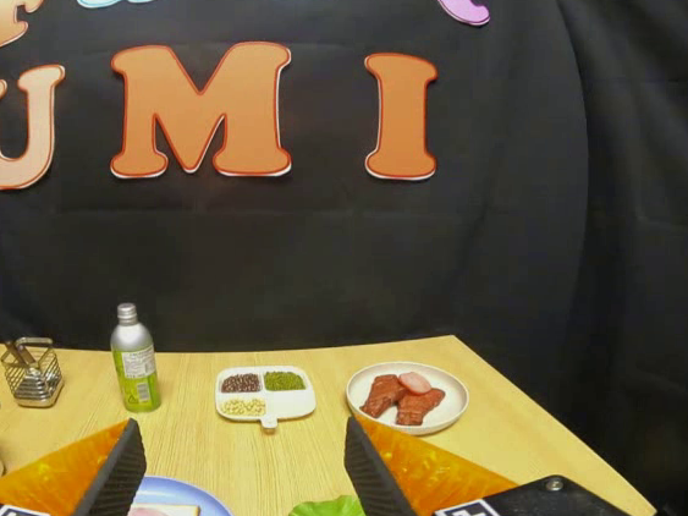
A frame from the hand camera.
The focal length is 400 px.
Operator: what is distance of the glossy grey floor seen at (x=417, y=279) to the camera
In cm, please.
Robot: glossy grey floor not visible
Operator: The green label seen at (x=133, y=361) — depth? In cm, please.
Robot: around 48.9 cm
